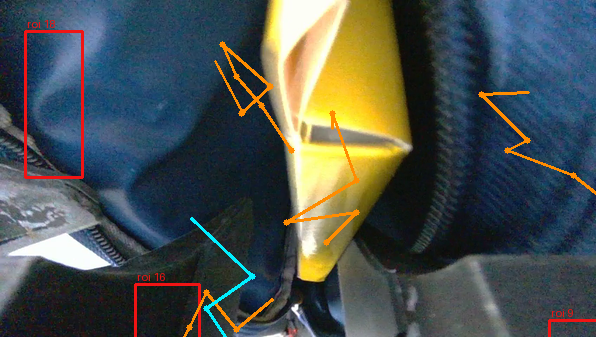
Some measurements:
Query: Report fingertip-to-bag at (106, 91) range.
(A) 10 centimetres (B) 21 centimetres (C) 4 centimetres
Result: (A) 10 centimetres
